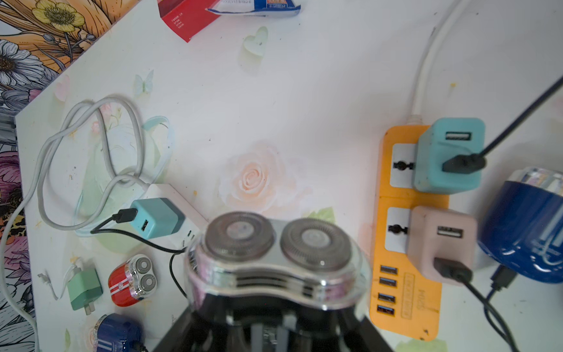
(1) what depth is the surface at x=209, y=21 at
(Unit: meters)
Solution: 0.295
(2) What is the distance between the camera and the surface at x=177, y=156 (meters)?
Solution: 0.305
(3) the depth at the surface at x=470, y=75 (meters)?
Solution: 0.200
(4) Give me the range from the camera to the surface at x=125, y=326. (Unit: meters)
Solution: 0.293
